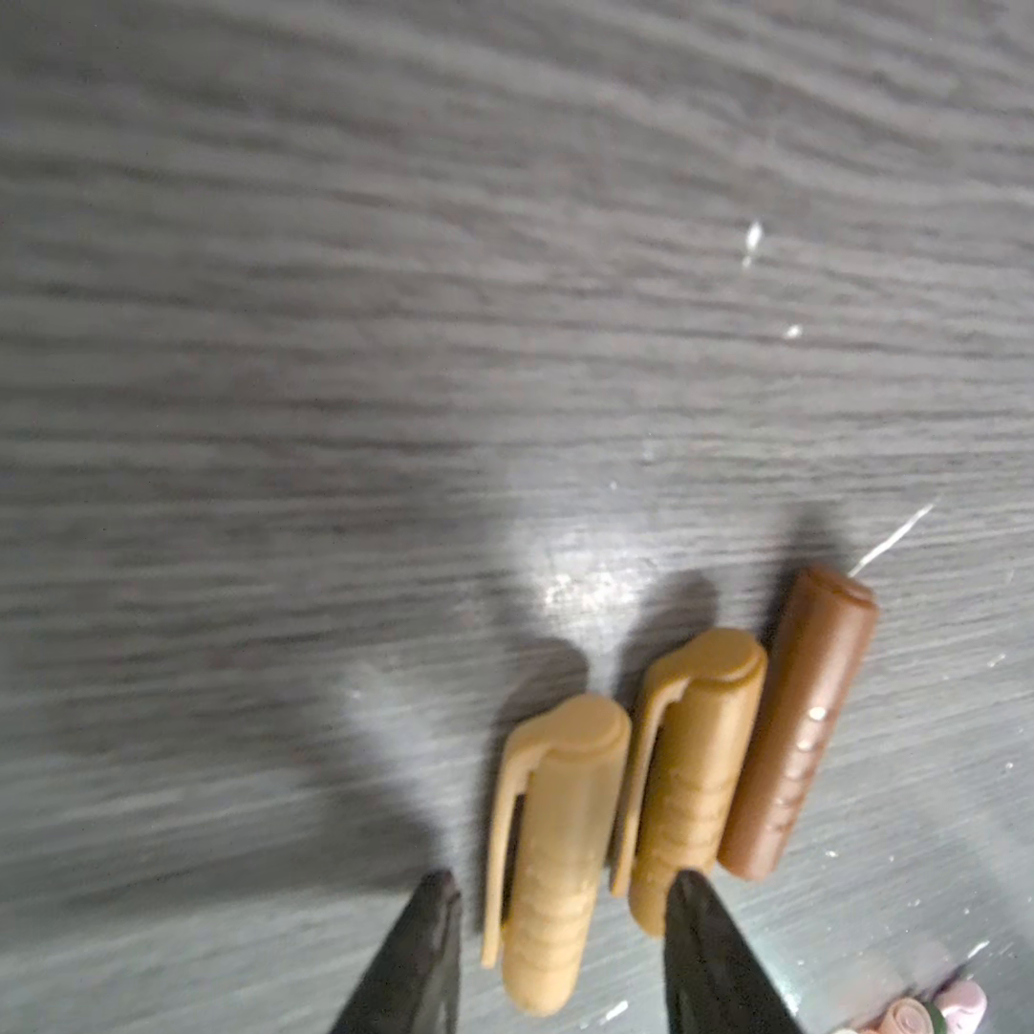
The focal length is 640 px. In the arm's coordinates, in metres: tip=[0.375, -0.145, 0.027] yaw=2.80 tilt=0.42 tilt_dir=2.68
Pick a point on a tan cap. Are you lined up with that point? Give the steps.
Tan cap: at (556, 852)
Where the gripper would land: (551, 913)
Gap right in the image ≈ 0.001 m
Gap up in the image ≈ 0.011 m
Image right, in the arm's axes = (cos(yaw), sin(yaw)) = (cos(2.80), sin(2.80)) = (-0.942, 0.335)
Image up, in the arm's axes = (-sin(yaw), cos(yaw)) = (-0.335, -0.942)
Move = gap right · image right + gap up · image up = 0.001 · (-0.942, 0.335) + 0.011 · (-0.335, -0.942) = (-0.005, -0.010) m
New position = tip + move = (0.375, -0.145) + (-0.005, -0.010) = (0.370, -0.155) m
Distance to move = √((-0.005)² + (-0.010)²) = 0.011 m
Lined up (within 0.02 m)? 0.011 < 0.02, so yes
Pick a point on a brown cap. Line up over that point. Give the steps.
Brown cap: at (800, 723)
Where the gripper would land: (551, 913)
Gap right in the image ≈ 0.042 m
Gap up in the image ≈ 0.020 m
Image right, in the arm's axes = (cos(yaw), sin(yaw)) = (cos(2.80), sin(2.80)) = (-0.942, 0.335)
Image up, in the arm's axes = (-sin(yaw), cos(yaw)) = (-0.335, -0.942)
Move = gap right · image right + gap up · image up = 0.042 · (-0.942, 0.335) + 0.020 · (-0.335, -0.942) = (-0.046, -0.005) m
New position = tip + move = (0.375, -0.145) + (-0.046, -0.005) = (0.329, -0.150) m
Distance to move = √((-0.046)² + (-0.005)²) = 0.046 m
Lined up to begin with (within 0.02 m)? 0.046 ≥ 0.02, so no
